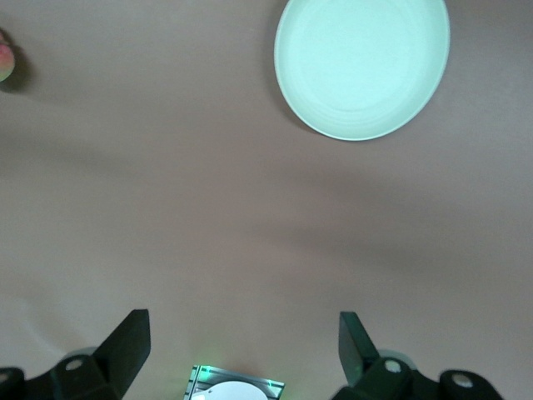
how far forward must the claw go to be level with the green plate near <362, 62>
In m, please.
The green plate near <362, 62> is 0.302 meters ahead.
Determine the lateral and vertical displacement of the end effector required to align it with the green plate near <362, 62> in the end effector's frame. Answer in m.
It's 0.143 meters right and 0.216 meters up.
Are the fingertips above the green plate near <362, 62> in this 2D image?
No.
